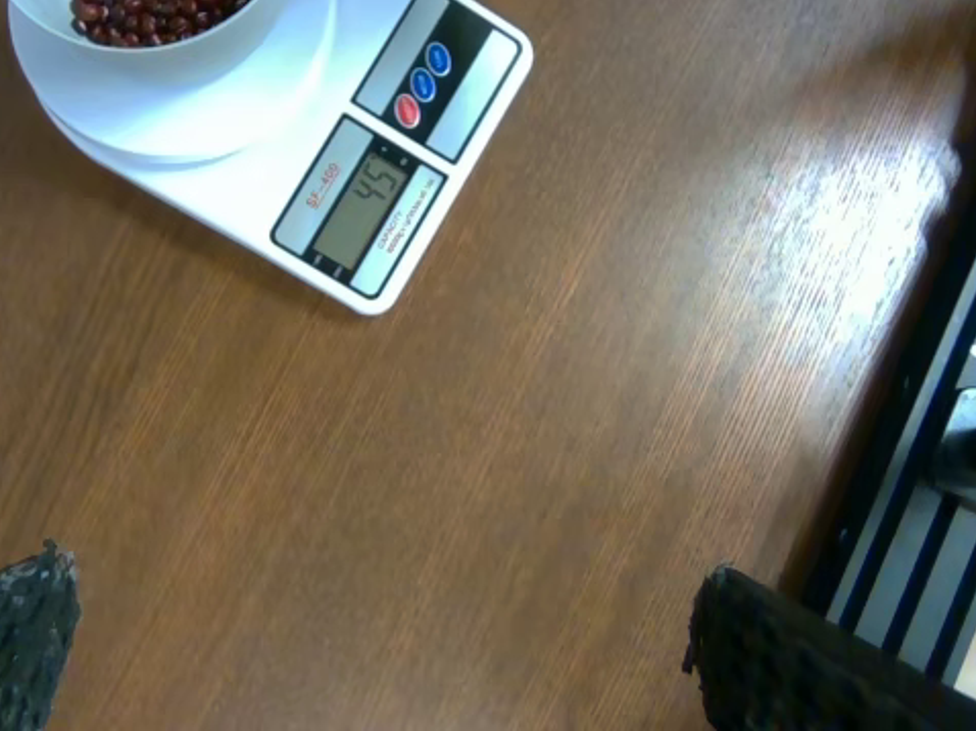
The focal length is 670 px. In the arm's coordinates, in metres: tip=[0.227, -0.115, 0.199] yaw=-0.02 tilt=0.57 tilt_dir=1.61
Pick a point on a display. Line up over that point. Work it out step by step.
Display: pixel (378, 182)
Going straight down, the gripper lands at: (407, 490)
Error right in the picture ≈ -0.015 m
Error up in the picture ≈ 0.138 m
Picture right, in the arm's axes = (cos(yaw), sin(yaw)) = (cos(-0.02), sin(-0.02)) = (1.000, -0.020)
Picture up, in the arm's axes = (-sin(yaw), cos(yaw)) = (0.020, 1.000)
Move = error right · picture right + error up · picture up = -0.015 · (1.000, -0.020) + 0.138 · (0.020, 1.000) = (-0.012, 0.138) m
New position = tip + move = (0.227, -0.115) + (-0.012, 0.138) = (0.215, 0.023) m
Length of the move = √((-0.012)² + 0.138²) = 0.139 m
Lined up already (within 0.02 m)? 0.139 ≥ 0.02, so no
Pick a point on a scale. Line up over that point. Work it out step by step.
Scale: pixel (309, 150)
Going straight down, the gripper lands at: (407, 490)
Error right in the picture ≈ -0.045 m
Error up in the picture ≈ 0.151 m
Picture right, in the arm's axes = (cos(yaw), sin(yaw)) = (cos(-0.02), sin(-0.02)) = (1.000, -0.020)
Picture up, in the arm's axes = (-sin(yaw), cos(yaw)) = (0.020, 1.000)
Move = error right · picture right + error up · picture up = -0.045 · (1.000, -0.020) + 0.151 · (0.020, 1.000) = (-0.042, 0.152) m
New position = tip + move = (0.227, -0.115) + (-0.042, 0.152) = (0.185, 0.037) m
Length of the move = √((-0.042)² + 0.152²) = 0.158 m
Lined up already (within 0.02 m)? 0.158 ≥ 0.02, so no
